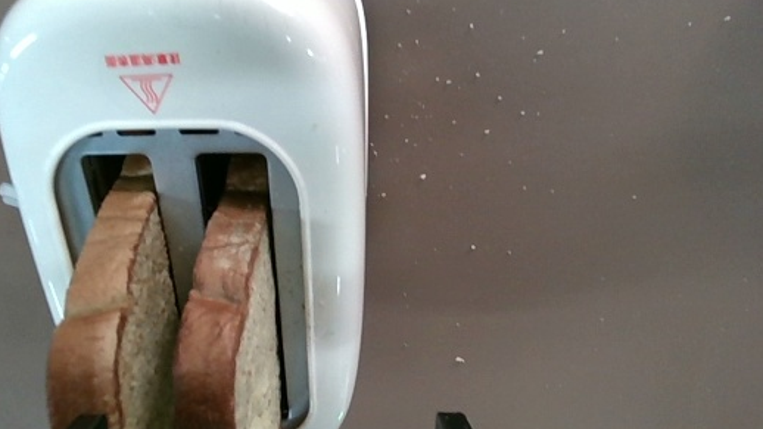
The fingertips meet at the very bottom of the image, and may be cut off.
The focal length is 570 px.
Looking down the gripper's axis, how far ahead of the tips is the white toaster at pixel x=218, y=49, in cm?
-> 1.9 centimetres
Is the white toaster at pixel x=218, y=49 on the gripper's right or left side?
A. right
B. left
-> B.
